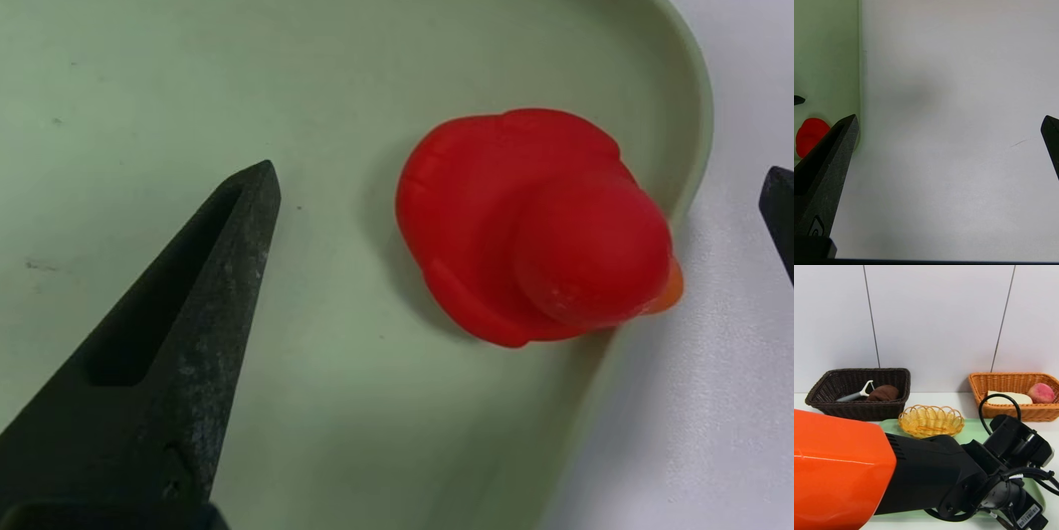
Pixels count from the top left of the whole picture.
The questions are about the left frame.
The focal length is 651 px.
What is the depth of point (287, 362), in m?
0.137
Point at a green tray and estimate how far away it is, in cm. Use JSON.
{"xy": [81, 43], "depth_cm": 13.7}
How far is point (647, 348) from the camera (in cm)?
14.5
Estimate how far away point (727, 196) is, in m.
0.148
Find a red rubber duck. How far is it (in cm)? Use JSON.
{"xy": [535, 225], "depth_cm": 10.9}
